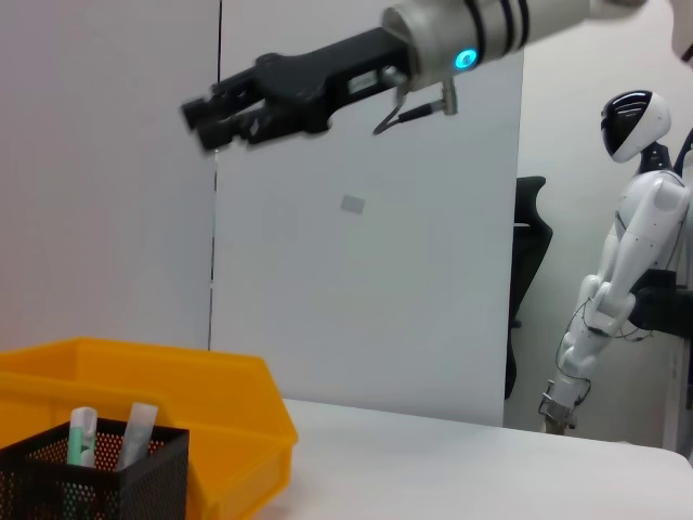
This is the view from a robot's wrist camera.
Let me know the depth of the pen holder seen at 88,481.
12.3 in
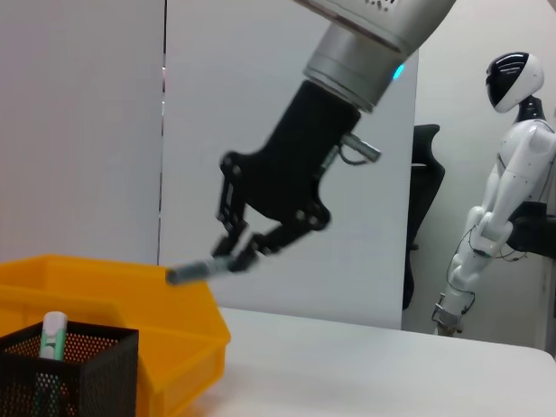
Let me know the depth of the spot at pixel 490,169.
91.1 in
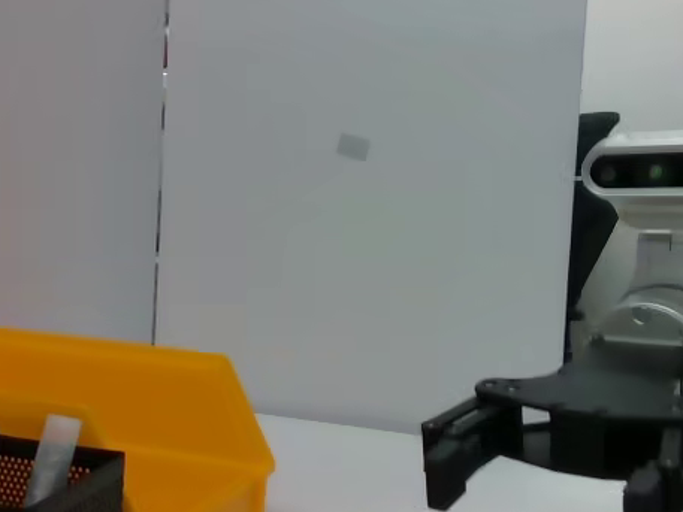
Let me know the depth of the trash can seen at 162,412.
21.2 in
